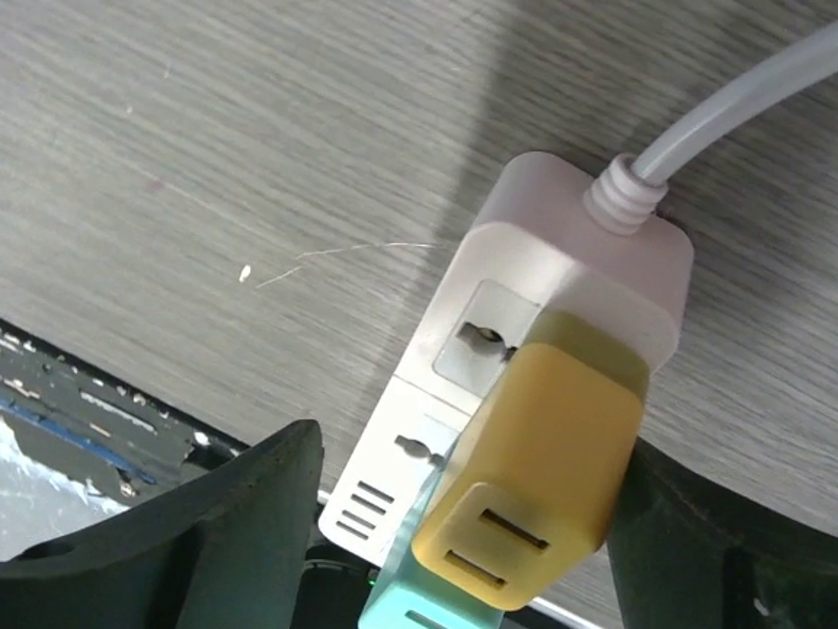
If y grows downward from the top of the photo, does the teal plug @ (445, 619) have a bigger y than the yellow plug @ (514, 524)?
Answer:
yes
Cropping away the upper part of the picture bit by bit, which of the white power strip or the teal plug @ (445, 619) is the last to remain?
Answer:
the teal plug
